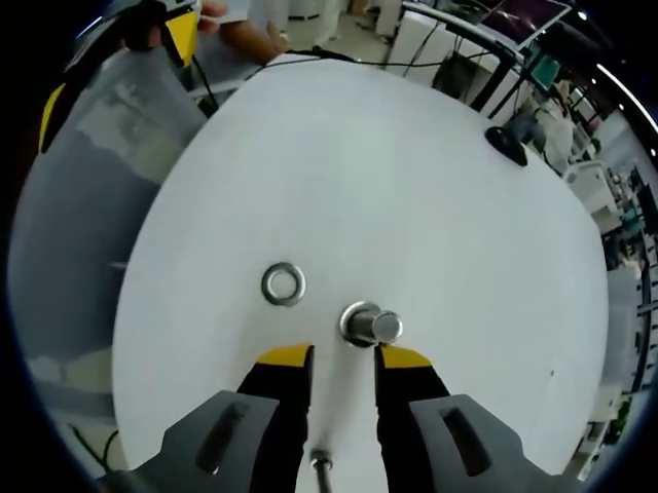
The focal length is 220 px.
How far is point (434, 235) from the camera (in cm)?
20.1
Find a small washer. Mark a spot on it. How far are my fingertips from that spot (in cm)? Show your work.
Where the fingertips would meet: pixel (343, 350), depth ≈ 12.5 cm
Small washer: pixel (284, 267), depth ≈ 17.2 cm
Ahead = object depth - fingertip depth = 17.2 - 12.5 = 4.7 cm
Right of the fingertips ≈ -4.6 cm
Down from the fingertips ≈ -4.8 cm
Total distance = √(ahead² + right² + down²) = √(4.7² + (-4.6)² + (-4.8)²) = 8.1 cm
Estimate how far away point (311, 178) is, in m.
0.20
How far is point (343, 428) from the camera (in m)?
0.14
